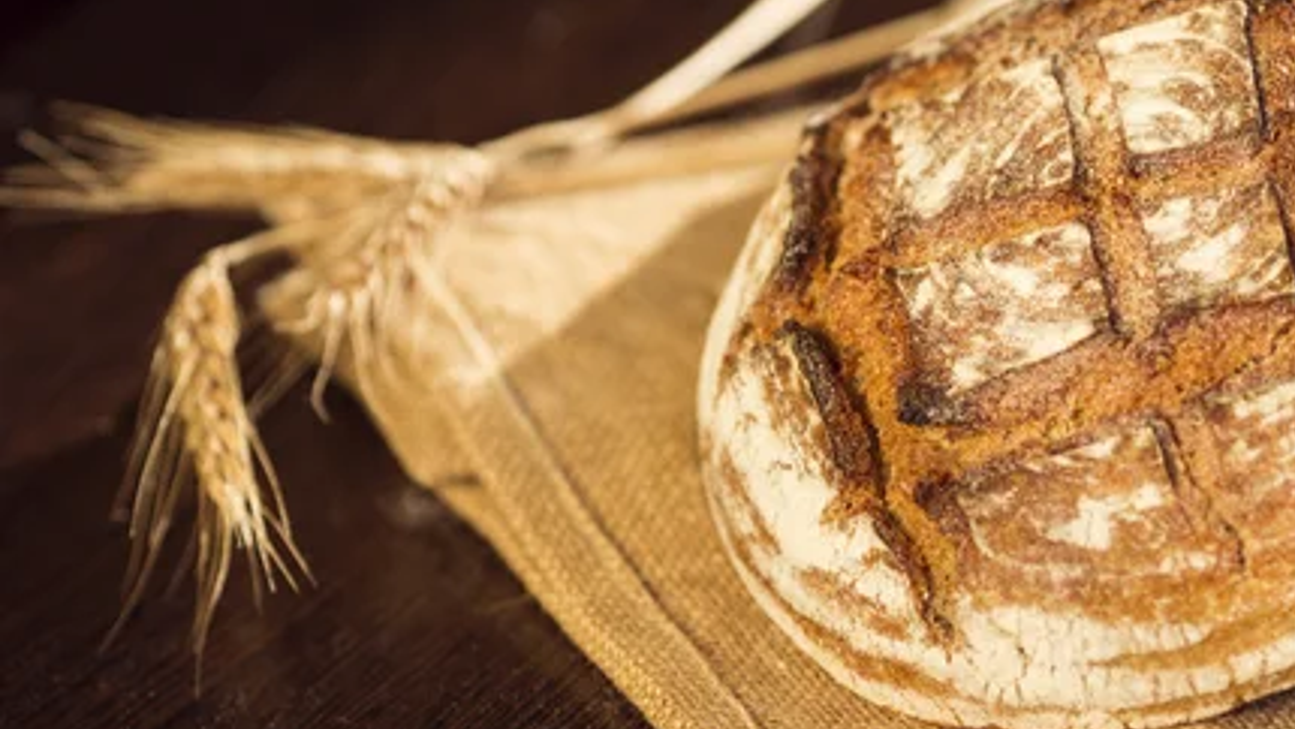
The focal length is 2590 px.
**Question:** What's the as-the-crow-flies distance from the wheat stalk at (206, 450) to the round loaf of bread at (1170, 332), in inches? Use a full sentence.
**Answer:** The wheat stalk at (206, 450) and the round loaf of bread at (1170, 332) are 10.3 inches apart.

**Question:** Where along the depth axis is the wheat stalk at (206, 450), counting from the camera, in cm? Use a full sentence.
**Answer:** The depth of the wheat stalk at (206, 450) is 67.1 centimetres.

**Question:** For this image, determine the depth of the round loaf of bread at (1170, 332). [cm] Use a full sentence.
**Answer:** The round loaf of bread at (1170, 332) has a depth from the camera of 57.3 centimetres.

